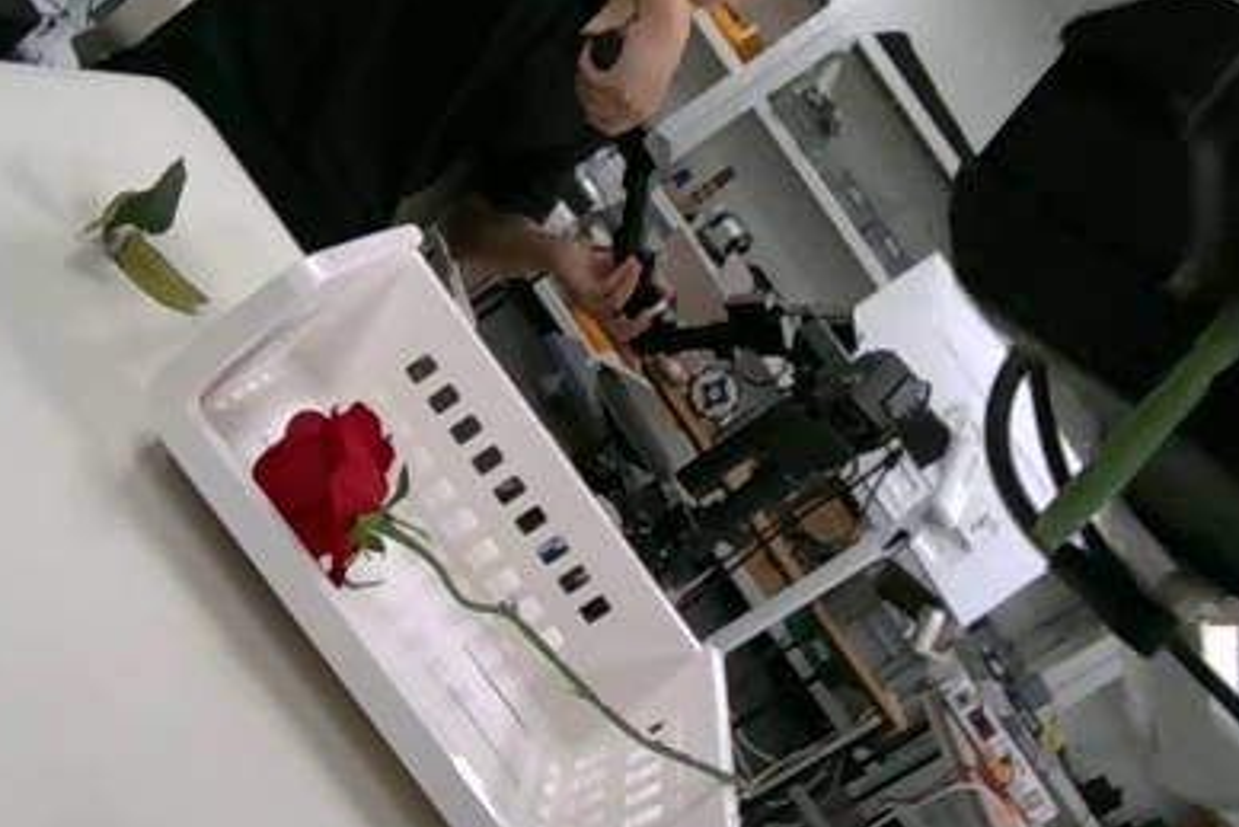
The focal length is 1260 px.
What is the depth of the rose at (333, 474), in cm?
61.5
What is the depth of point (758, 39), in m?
5.632
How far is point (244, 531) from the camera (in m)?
0.589
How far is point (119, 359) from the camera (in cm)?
64.0
